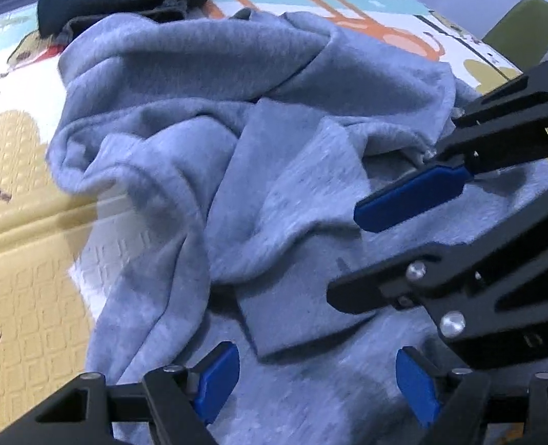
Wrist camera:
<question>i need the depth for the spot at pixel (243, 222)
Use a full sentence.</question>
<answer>From the viewpoint of this photo, the spot at pixel (243, 222) is 23.7 cm away.</answer>
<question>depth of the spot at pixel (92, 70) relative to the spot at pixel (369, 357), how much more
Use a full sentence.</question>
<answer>The spot at pixel (92, 70) is farther from the camera than the spot at pixel (369, 357) by 4.7 cm.</answer>
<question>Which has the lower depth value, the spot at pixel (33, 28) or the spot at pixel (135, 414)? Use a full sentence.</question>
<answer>Of the spot at pixel (33, 28) and the spot at pixel (135, 414), nearest the camera position is the spot at pixel (135, 414).</answer>
